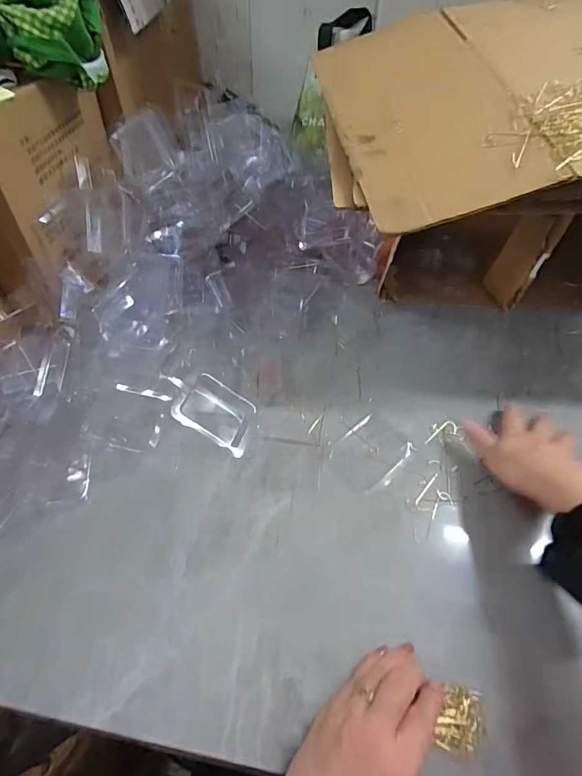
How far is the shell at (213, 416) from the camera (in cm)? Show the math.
Endpoints: (173, 402), (246, 446)
Real size ≈ 9.8 cm
Size in the image = √((246 - 173)² + (446 - 402)²) = 85 px
Focal length ≈ 420 px
Depth = focal length · real size / size in the image = 420 · 9.8 / 85 = 48.4 cm
